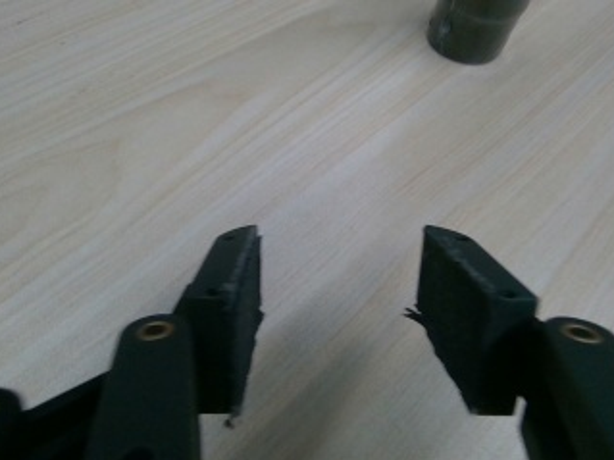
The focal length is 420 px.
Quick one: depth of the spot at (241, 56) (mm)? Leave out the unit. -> 187
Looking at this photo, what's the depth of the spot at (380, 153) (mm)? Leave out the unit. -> 164
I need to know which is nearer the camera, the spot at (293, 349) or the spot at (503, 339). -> spot at (503, 339)
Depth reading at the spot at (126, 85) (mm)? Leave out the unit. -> 174
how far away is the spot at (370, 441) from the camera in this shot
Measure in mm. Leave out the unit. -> 113
